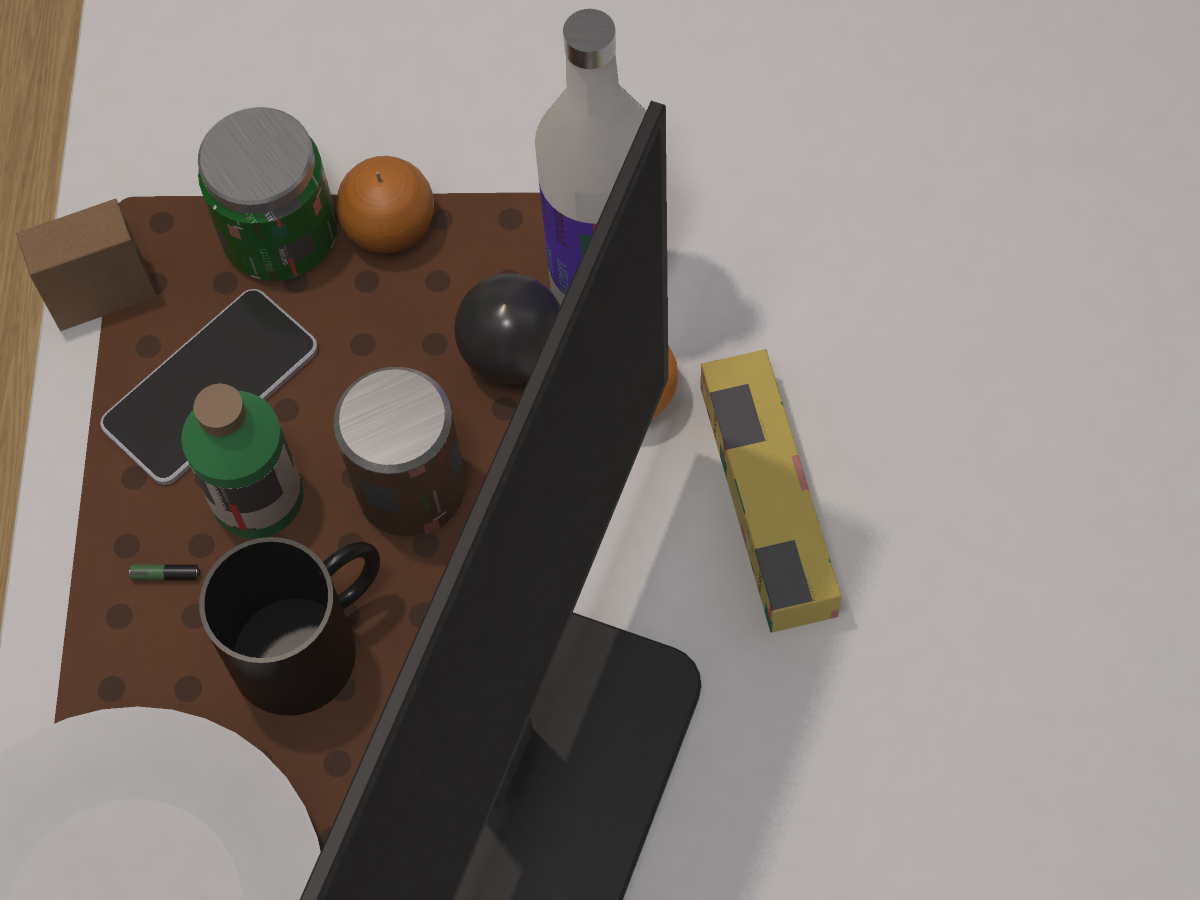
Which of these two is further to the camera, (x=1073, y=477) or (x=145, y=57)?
(x=145, y=57)

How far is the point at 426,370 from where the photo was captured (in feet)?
4.918

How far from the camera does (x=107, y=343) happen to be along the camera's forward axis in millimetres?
1516

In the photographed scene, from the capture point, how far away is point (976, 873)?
4.400 feet

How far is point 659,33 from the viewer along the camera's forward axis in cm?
161.1

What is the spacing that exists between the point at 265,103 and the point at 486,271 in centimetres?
21.9

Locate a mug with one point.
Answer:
(280, 616)

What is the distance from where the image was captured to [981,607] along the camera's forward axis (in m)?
1.414

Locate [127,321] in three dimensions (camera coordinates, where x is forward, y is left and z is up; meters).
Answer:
(1.523, 0.329, 0.089)

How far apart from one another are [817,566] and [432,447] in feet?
0.839

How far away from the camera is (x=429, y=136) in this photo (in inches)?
62.19

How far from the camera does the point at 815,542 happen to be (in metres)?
1.395

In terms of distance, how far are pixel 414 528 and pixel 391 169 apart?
25.3 cm

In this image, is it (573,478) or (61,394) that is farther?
(61,394)

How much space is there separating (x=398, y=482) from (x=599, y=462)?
6.73 inches

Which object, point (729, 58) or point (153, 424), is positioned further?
point (729, 58)

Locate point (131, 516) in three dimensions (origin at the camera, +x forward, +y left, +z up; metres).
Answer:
(1.460, 0.313, -0.044)

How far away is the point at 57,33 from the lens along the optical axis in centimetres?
256.1

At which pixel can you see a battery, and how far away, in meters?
(164, 572), 1.431 meters
